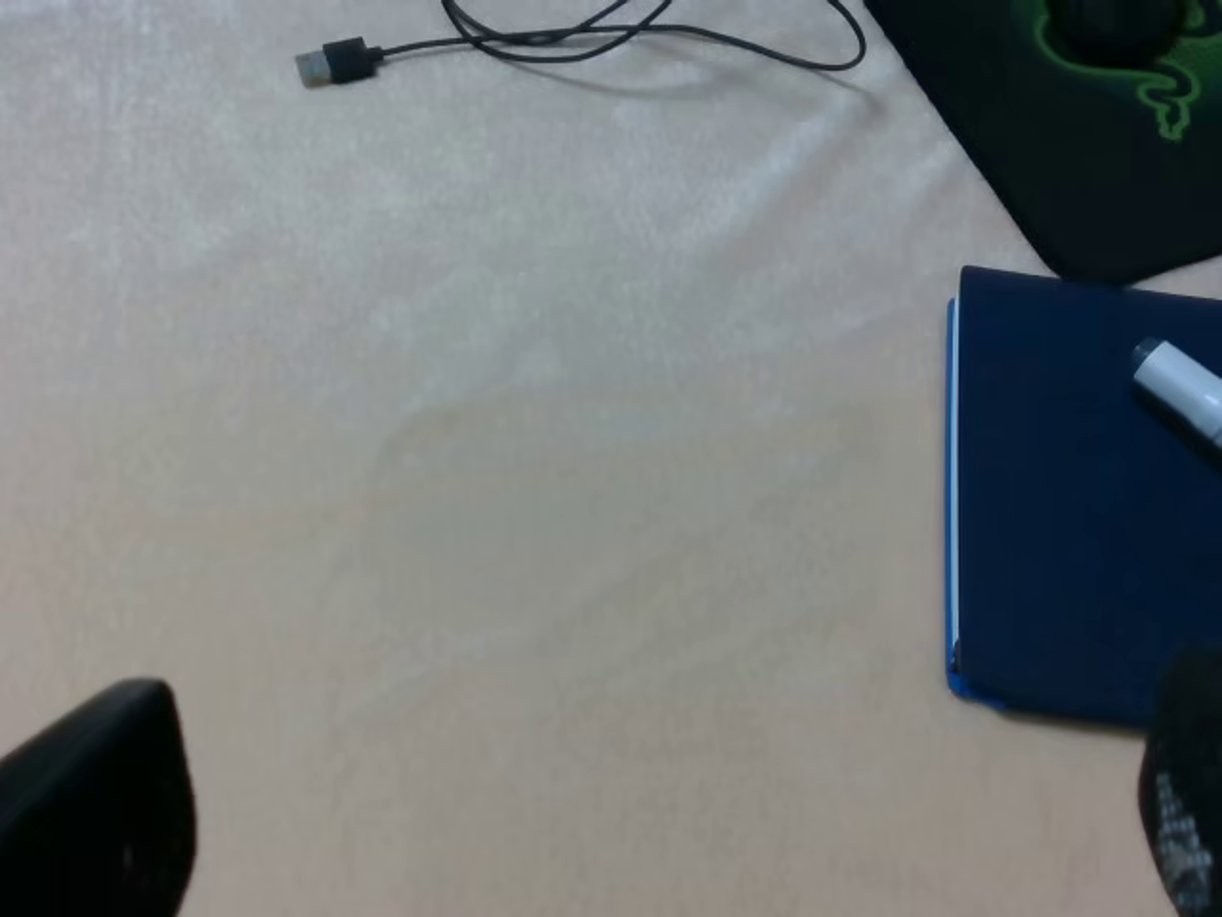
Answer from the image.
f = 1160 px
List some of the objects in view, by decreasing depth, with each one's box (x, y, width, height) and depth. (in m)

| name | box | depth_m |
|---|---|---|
| black USB cable | [296, 0, 571, 88] | 0.489 |
| black mouse pad | [865, 0, 357, 283] | 0.470 |
| white marker | [1132, 338, 90, 111] | 0.399 |
| dark blue notebook | [947, 267, 275, 461] | 0.375 |

